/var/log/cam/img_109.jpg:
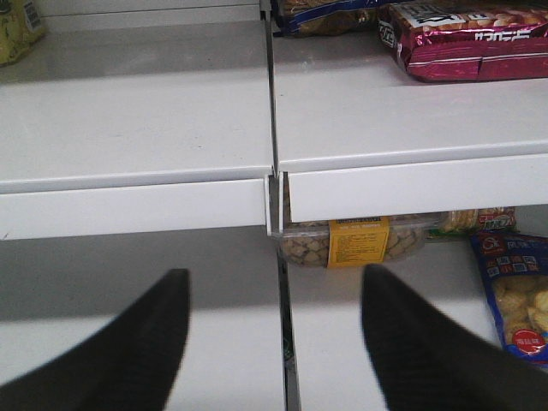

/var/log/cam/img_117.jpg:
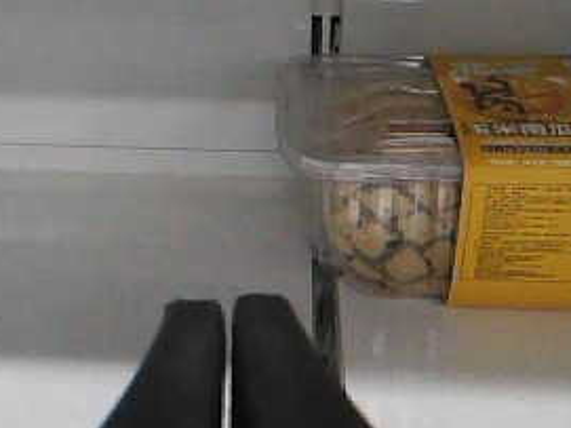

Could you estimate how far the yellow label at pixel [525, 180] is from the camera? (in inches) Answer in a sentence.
Looking through the camera, the yellow label at pixel [525, 180] is about 18.7 inches away.
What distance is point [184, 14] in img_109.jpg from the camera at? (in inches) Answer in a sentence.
Seen from the camera, point [184, 14] in img_109.jpg lies at a depth of 20.3 inches.
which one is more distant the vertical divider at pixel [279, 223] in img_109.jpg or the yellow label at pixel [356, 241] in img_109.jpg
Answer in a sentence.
Given the vertical divider at pixel [279, 223] in img_109.jpg and the yellow label at pixel [356, 241] in img_109.jpg, the farther one from the lens is the yellow label.
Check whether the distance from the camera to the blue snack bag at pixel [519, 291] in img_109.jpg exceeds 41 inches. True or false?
false
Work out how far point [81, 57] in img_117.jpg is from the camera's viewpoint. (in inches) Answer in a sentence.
The camera sees point [81, 57] in img_117.jpg at a depth of 25.1 inches.
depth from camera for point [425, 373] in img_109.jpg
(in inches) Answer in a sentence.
The z-distance from the camera to point [425, 373] in img_109.jpg is 3.8 inches.
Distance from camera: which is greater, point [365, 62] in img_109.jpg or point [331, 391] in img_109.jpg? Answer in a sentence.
Of point [365, 62] in img_109.jpg and point [331, 391] in img_109.jpg, the more remote from the camera is point [331, 391] in img_109.jpg.
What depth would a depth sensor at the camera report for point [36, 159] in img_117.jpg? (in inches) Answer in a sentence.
The camera sees point [36, 159] in img_117.jpg at a depth of 26.4 inches.
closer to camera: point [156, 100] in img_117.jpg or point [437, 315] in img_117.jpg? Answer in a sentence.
Of point [156, 100] in img_117.jpg and point [437, 315] in img_117.jpg, nearest the camera position is point [437, 315] in img_117.jpg.
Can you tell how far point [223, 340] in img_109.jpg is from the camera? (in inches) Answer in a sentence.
Looking through the camera, point [223, 340] in img_109.jpg is about 19.8 inches away.
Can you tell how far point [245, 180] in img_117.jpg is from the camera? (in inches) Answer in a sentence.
Point [245, 180] in img_117.jpg is at a depth of 26.0 inches.
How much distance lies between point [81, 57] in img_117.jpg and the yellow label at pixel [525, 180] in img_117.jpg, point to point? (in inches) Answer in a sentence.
Point [81, 57] in img_117.jpg and the yellow label at pixel [525, 180] in img_117.jpg are 11.7 inches apart.
